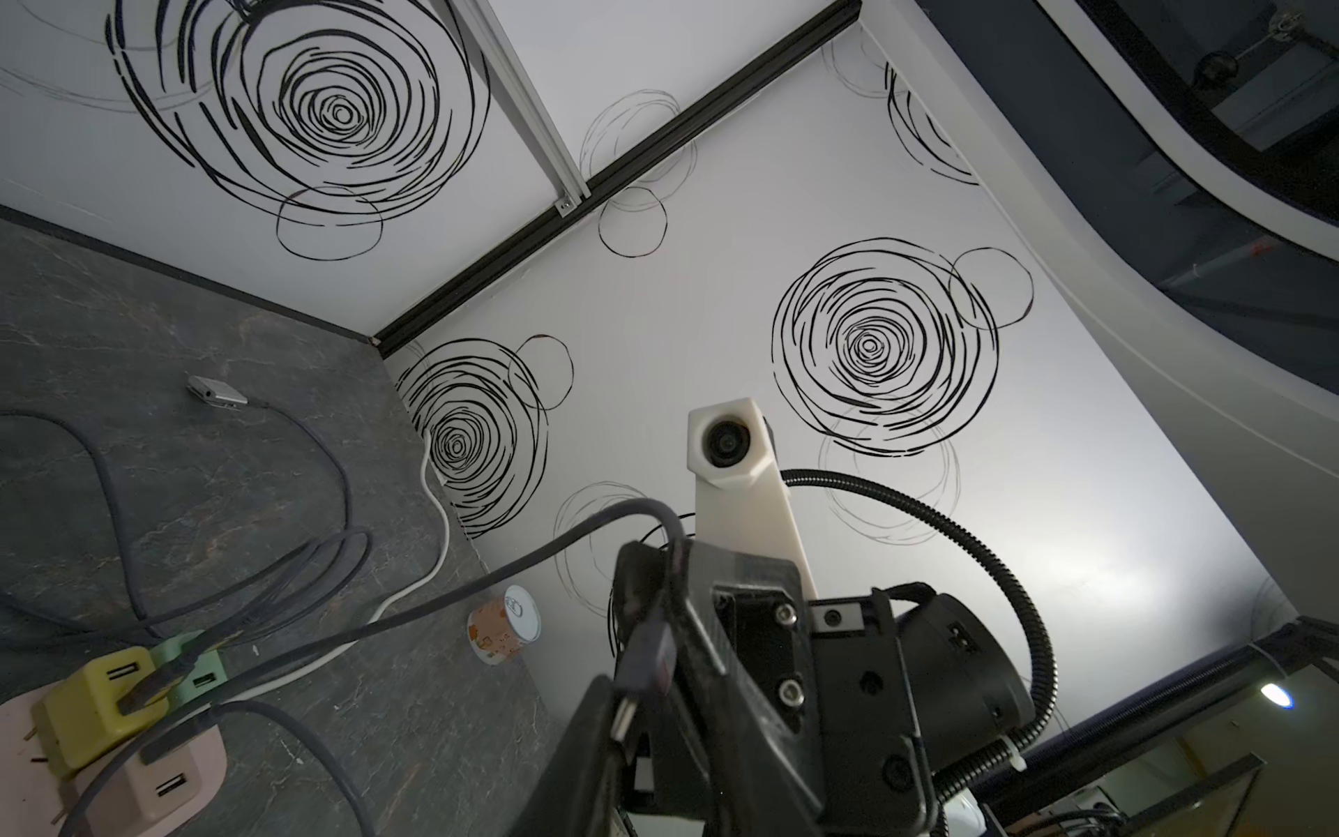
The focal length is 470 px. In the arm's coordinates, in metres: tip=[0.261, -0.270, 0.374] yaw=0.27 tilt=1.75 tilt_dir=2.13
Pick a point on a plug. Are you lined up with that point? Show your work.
Plug: pixel (192, 690)
Spot straight below the gripper: (664, 688)
Error right in the picture ≈ -0.053 m
Error up in the picture ≈ 0.161 m
Picture right, in the arm's axes = (cos(yaw), sin(yaw)) = (cos(0.27), sin(0.27)) = (0.964, 0.267)
Picture up, in the arm's axes = (-sin(yaw), cos(yaw)) = (-0.267, 0.964)
Move = error right × picture right + error up × picture up = -0.053 × (0.964, 0.267) + 0.161 × (-0.267, 0.964) = (-0.094, 0.141) m
Goal = tip + move = (0.261, -0.270) + (-0.094, 0.141) = (0.167, -0.129) m
Length of the move = √((-0.094)² + 0.141²) = 0.169 m
Lined up (within 0.02 m)? 0.169 ≥ 0.02, so no
